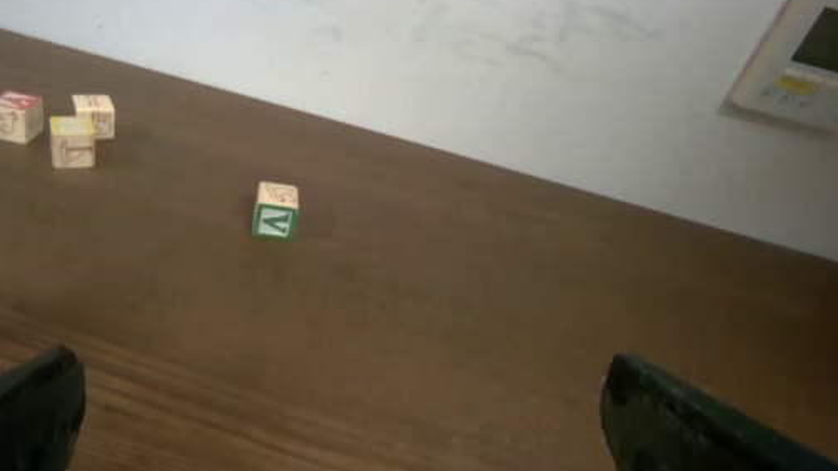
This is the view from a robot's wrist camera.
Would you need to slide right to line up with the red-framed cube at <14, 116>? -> no
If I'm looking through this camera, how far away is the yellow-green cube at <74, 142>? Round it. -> Around 42 cm.
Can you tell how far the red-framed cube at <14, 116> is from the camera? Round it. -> I'd say 43 cm.
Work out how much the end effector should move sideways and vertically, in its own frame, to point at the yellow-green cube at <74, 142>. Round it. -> The gripper should go 21 cm to the left and 8 cm down.
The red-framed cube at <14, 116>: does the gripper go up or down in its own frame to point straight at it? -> For pointing at the red-framed cube at <14, 116>, the required vertical shift in the gripper frame is down.
